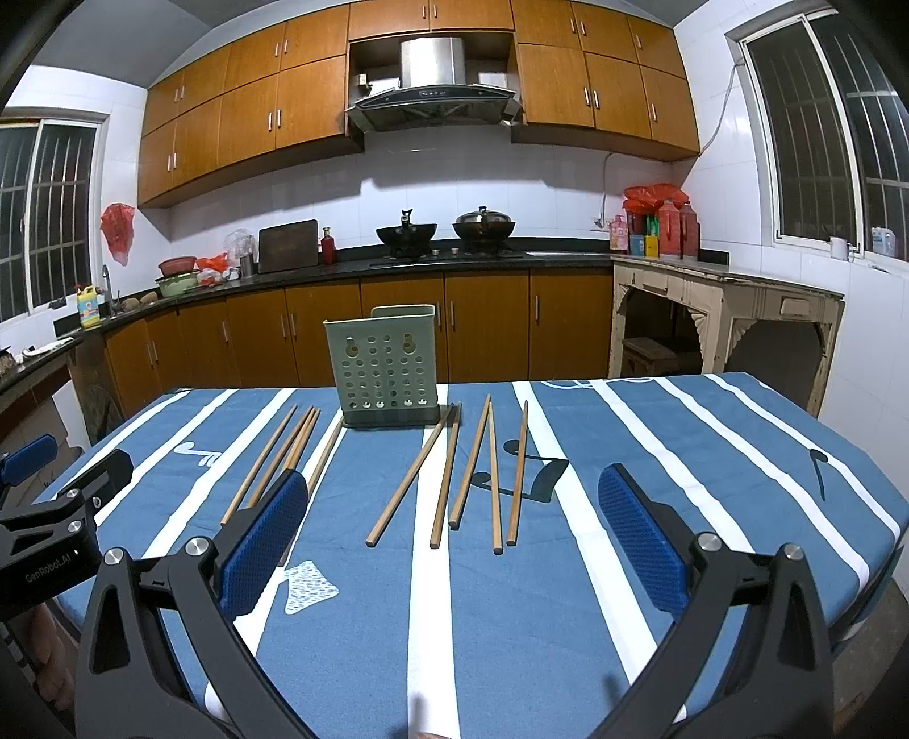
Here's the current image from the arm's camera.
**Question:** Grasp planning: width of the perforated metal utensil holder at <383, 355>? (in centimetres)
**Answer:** around 12.9cm

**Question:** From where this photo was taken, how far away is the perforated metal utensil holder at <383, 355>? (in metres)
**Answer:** around 0.417m

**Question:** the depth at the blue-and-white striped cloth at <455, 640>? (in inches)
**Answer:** around 7.0in

